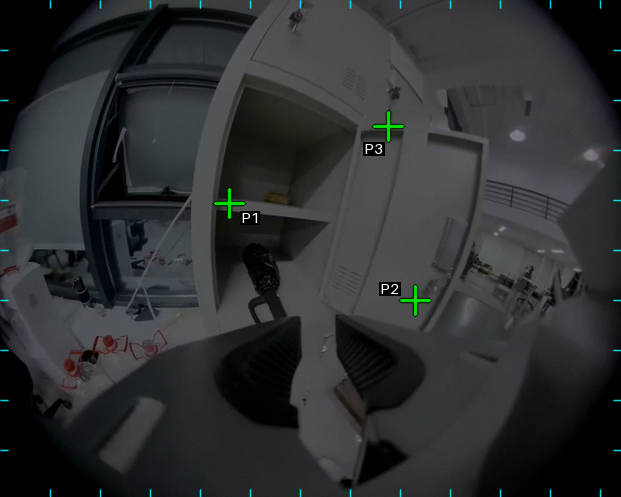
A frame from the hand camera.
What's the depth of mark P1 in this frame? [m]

0.244 metres

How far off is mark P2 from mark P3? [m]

0.345 metres

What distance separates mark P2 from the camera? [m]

0.239 metres

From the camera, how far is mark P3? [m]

0.221 metres

